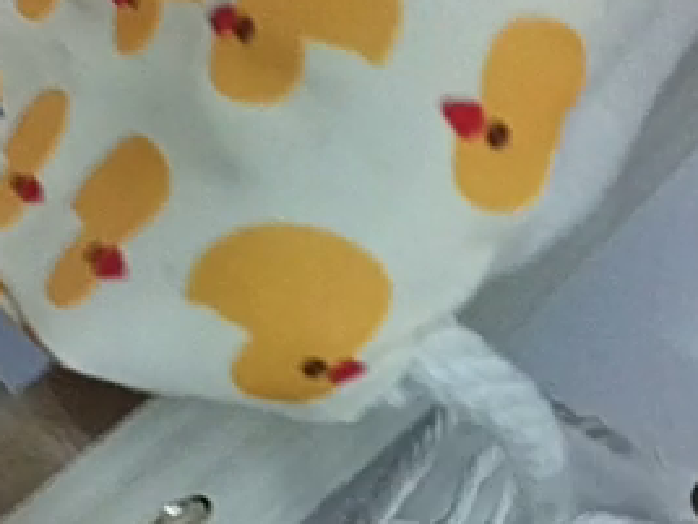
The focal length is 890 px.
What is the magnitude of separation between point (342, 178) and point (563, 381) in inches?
6.50

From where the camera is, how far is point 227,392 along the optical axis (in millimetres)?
62

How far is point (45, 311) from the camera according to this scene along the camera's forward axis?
2.55 inches

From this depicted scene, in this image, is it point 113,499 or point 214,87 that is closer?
point 214,87

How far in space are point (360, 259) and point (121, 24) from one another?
2.7cm

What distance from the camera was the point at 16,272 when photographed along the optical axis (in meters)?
0.070

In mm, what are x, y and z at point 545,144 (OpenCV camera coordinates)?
(13, -8, 60)

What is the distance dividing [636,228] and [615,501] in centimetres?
7.6

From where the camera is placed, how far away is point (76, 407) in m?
0.081

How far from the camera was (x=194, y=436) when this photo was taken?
0.292 ft

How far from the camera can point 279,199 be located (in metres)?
0.056

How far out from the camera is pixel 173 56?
0.201 ft

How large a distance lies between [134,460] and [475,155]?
0.048 metres

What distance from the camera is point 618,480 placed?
19.4 centimetres

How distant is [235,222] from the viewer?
0.187 feet

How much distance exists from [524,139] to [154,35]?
0.028 metres

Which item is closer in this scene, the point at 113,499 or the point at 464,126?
the point at 464,126

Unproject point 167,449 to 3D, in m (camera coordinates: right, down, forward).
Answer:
(-0.018, 0.019, 0.088)

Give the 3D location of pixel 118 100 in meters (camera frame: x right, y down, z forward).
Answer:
(-0.017, -0.012, 0.065)

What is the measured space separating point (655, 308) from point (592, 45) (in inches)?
6.59
